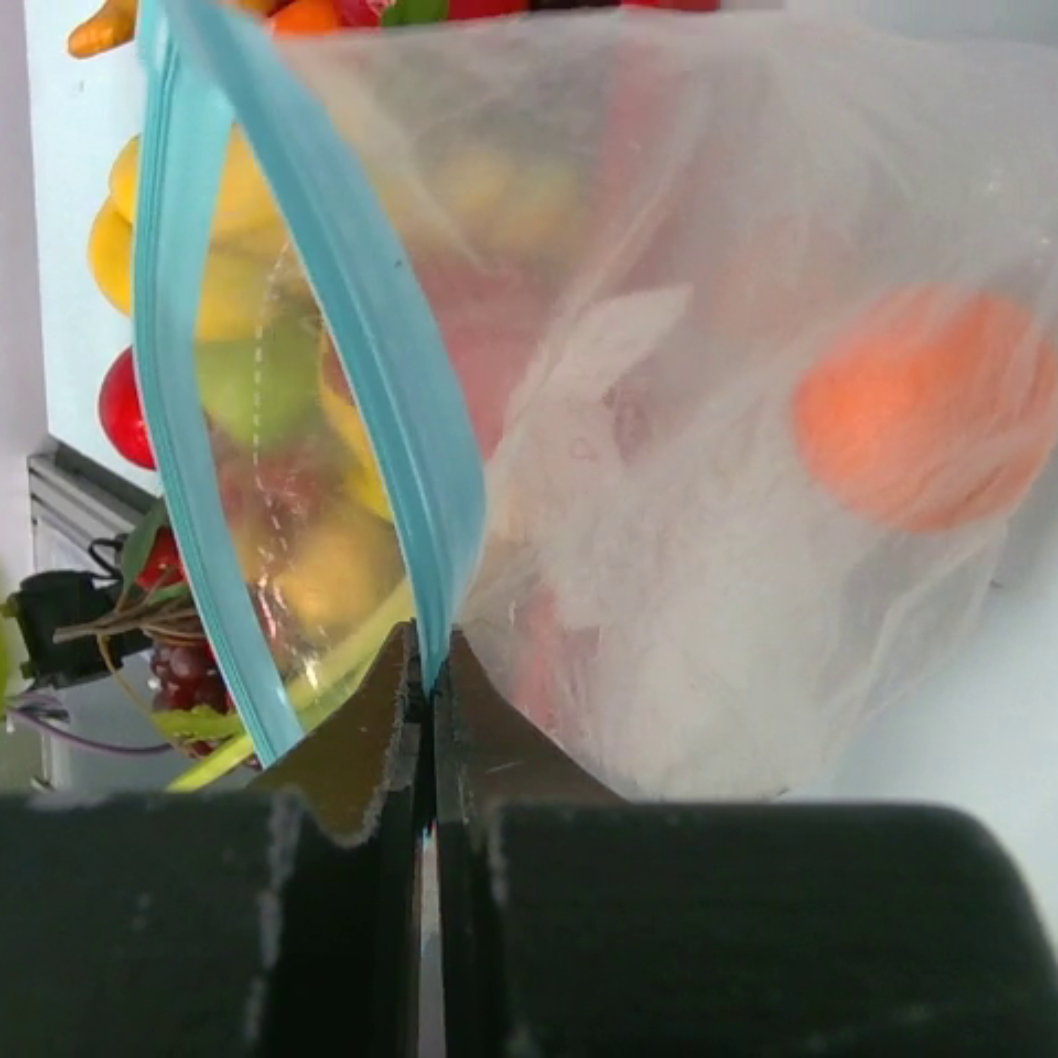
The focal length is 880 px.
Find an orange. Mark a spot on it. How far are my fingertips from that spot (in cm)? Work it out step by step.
Where the fingertips would meet: pixel (421, 627), depth ≈ 14.9 cm
Orange: pixel (931, 413), depth ≈ 29.8 cm
Ahead = object depth - fingertip depth = 29.8 - 14.9 = 14.9 cm
Right of the fingertips ≈ 17.6 cm
Down from the fingertips ≈ -5.7 cm
Straight-line distance = √(ahead² + right² + down²) = √(14.9² + 17.6² + (-5.7)²) = 23.8 cm
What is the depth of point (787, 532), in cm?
31.9
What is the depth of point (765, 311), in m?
0.300
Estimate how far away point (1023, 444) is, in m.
0.302
